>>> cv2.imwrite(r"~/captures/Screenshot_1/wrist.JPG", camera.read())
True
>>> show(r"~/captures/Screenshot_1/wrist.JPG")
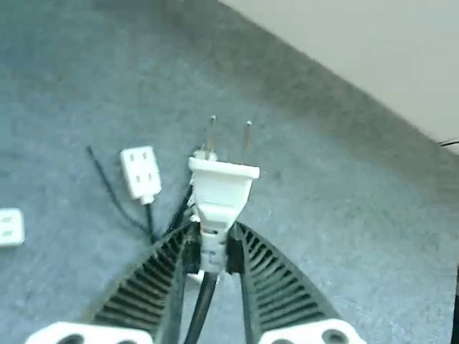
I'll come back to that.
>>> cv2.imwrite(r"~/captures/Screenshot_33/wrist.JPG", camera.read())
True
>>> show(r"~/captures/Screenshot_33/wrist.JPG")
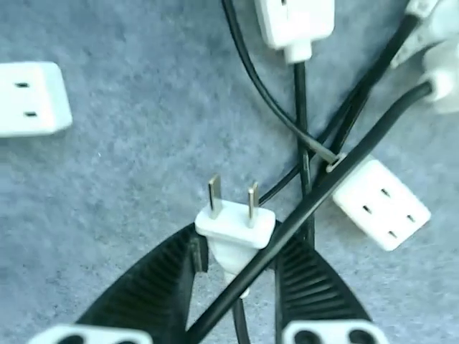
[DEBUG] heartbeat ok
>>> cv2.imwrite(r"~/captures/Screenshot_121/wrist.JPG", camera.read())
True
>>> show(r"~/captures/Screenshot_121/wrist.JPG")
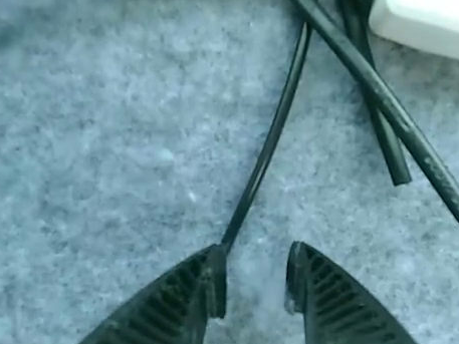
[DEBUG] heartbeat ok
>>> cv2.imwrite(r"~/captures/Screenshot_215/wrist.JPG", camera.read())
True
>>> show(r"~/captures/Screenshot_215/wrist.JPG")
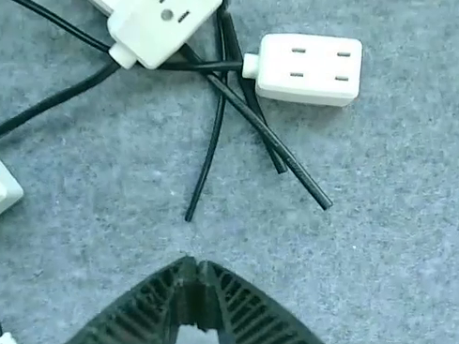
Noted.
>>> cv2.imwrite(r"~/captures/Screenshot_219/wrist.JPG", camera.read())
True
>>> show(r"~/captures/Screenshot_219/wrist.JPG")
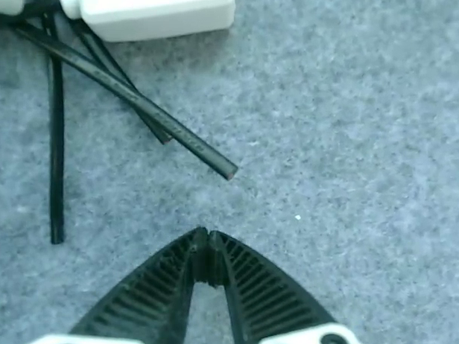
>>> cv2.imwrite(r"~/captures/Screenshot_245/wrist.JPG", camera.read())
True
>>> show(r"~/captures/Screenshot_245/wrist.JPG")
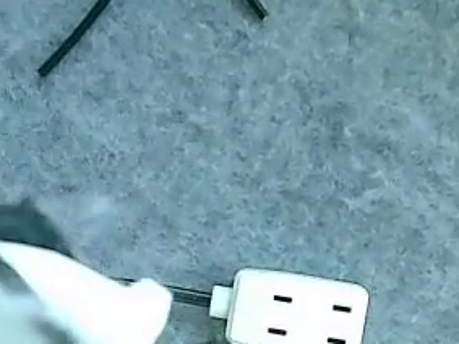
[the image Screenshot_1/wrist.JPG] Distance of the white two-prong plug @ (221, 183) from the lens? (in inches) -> 4.5 inches
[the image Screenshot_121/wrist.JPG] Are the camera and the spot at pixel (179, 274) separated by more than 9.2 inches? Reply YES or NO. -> NO
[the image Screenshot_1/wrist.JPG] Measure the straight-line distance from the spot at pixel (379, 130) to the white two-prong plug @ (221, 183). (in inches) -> 17.7 inches
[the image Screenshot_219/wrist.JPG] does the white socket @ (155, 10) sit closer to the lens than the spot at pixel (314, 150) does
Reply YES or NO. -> YES
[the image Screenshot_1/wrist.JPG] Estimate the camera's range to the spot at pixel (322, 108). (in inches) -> 18.1 inches
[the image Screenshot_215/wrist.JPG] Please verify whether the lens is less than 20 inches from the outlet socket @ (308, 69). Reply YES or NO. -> YES
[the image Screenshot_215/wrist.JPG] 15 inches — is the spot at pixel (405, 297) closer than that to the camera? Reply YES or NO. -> YES
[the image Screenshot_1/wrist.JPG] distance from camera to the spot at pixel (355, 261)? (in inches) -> 16.9 inches
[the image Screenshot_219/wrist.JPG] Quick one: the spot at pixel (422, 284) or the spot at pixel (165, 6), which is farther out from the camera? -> The spot at pixel (422, 284)
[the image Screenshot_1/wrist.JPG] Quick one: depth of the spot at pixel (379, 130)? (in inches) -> 19.6 inches
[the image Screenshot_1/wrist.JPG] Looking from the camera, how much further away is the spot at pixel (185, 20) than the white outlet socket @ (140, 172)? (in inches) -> 3.2 inches
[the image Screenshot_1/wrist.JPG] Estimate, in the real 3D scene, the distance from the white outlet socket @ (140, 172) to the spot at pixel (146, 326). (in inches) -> 10.0 inches
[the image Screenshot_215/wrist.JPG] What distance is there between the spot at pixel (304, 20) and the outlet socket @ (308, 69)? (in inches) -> 1.6 inches
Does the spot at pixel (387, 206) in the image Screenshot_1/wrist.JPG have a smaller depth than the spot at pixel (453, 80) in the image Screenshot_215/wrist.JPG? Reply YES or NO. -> NO
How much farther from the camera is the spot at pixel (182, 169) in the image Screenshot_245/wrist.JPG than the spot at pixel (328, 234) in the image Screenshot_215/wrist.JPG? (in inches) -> 2.2 inches
